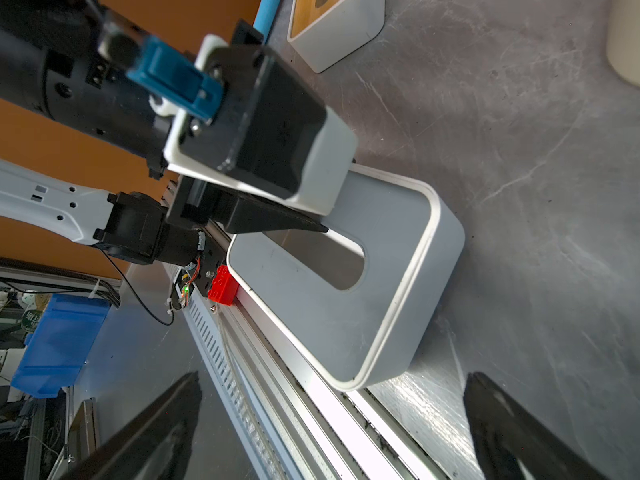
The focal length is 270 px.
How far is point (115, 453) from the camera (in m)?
0.061
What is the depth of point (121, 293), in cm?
66.8
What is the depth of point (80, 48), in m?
0.112
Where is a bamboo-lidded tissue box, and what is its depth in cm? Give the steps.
Position in the image: (331, 27)
Edge pixels: (287, 36), (375, 36)
Size in pixels = 375 − 287 = 88 px
True size ≈ 12.4 cm
Distance = focal length × true size / size in pixels = 270 × 12.4 / 88 = 38.0 cm
